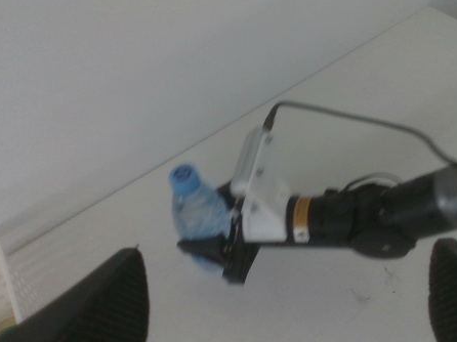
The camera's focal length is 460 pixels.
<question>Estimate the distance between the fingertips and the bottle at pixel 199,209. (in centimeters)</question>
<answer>Around 36.9 cm.</answer>
